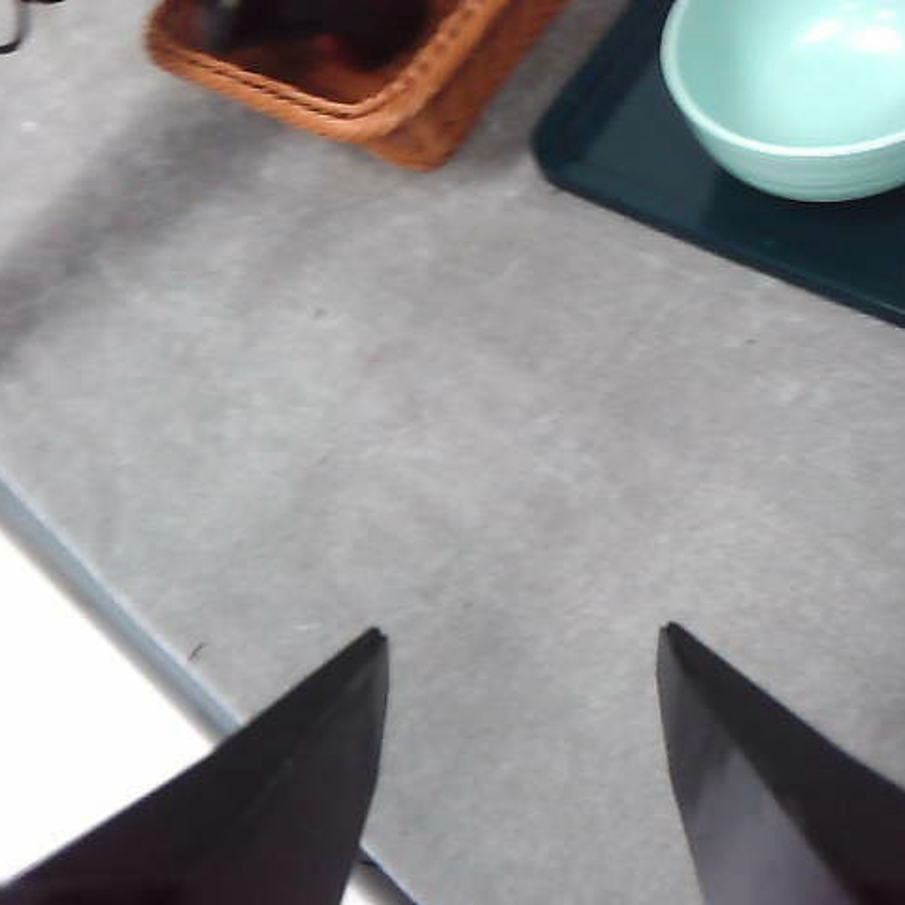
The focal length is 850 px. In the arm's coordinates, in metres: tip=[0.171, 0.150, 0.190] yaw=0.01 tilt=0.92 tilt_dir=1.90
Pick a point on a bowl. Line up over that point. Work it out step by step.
Bowl: pixel (819, 98)
Where the gripper would land: (720, 790)
Offset right in the picture ≈ 0.068 m
Offset up in the picture ≈ 0.256 m
Picture right, in the arm's axes = (cos(yaw), sin(yaw)) = (cos(0.01), sin(0.01)) = (1.000, 0.010)
Picture up, in the arm's axes = (-sin(yaw), cos(yaw)) = (-0.010, 1.000)
Move = offset right × picture right + offset up × picture up = 0.068 × (1.000, 0.010) + 0.256 × (-0.010, 1.000) = (0.065, 0.257) m
New position = tip + move = (0.171, 0.150) + (0.065, 0.257) = (0.236, 0.407) m
Length of the move = √(0.065² + 0.257²) = 0.265 m
Lined up to begin with (within 0.02 m)? 0.265 ≥ 0.02, so no
